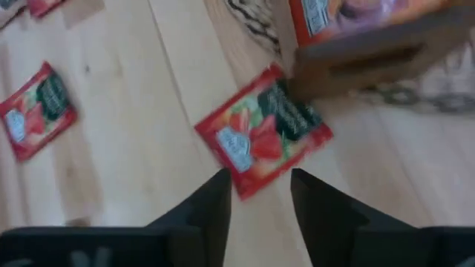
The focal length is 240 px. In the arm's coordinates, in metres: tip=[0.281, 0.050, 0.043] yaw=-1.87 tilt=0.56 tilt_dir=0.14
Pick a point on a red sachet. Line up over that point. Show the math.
Red sachet: at (263, 133)
Where the gripper would land: (274, 173)
Gap right in the image ≈ -0.006 m
Gap up in the image ≈ 0.027 m
Image right, in the arm's axes = (cos(yaw), sin(yaw)) = (cos(-1.87), sin(-1.87)) = (-0.295, -0.956)
Image up, in the arm's axes = (-sin(yaw), cos(yaw)) = (0.956, -0.295)
Move = gap right * image right + gap up * image up = -0.006 * (-0.295, -0.956) + 0.027 * (0.956, -0.295) = (0.028, -0.002) m
New position = tip + move = (0.281, 0.050) + (0.028, -0.002) = (0.309, 0.048) m
Length of the move = sqrt(0.028^2 + (-0.002)^2) = 0.028 m
Lined up before the move (within 0.02 m)? 0.028 >= 0.02, so no
